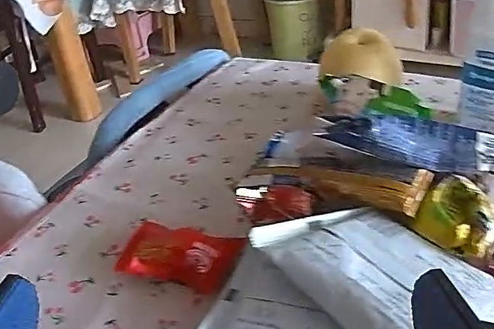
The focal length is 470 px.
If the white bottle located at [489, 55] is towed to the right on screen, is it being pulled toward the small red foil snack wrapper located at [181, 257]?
No
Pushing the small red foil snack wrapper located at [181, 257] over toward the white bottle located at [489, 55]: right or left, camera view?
Right
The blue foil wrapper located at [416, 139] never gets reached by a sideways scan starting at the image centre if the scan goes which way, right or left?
Left
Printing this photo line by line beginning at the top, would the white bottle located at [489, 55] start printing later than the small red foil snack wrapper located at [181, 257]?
No
